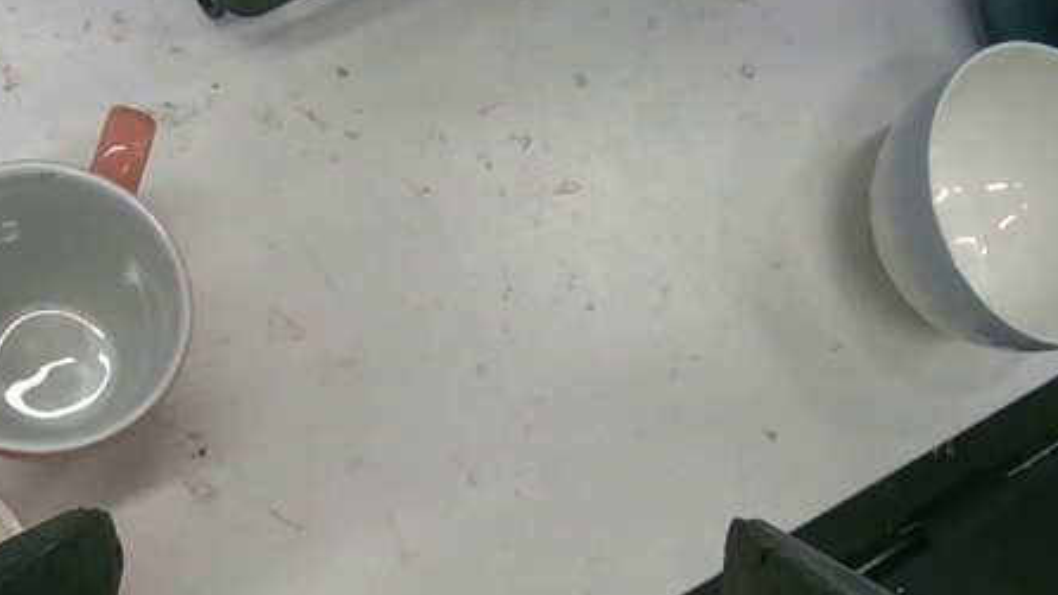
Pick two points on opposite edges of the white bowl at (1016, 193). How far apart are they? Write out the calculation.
Real size ≈ 11.9 cm
Edges: (1015, 41), (1015, 347)
Apparent size = 347 − 41 = 306 px
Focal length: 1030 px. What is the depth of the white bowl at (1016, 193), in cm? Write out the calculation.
Distance = focal length × real size / apparent size = 1030 × 11.9 / 306 = 40.1 cm
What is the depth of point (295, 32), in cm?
35.7
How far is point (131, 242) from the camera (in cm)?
25.6
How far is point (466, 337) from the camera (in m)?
0.36
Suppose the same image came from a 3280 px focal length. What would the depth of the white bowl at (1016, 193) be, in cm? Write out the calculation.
Distance = focal length × real size / apparent size = 3280 × 11.9 / 306 = 127.6 cm
